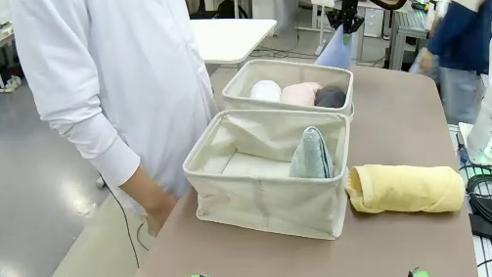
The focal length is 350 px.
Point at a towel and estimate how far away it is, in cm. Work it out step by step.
Position in the image: (378, 189)
Opposite edges: (405, 166), (405, 211)
Span in pixels = 211 - 166 = 45 px
True span ≈ 8.8 cm
Distance from the camera = focal length · true span / span in pixels = 350 · 8.8 / 45 = 68.4 cm
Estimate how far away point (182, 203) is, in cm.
69.6
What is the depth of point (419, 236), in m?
0.641
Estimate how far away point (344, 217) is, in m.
0.673
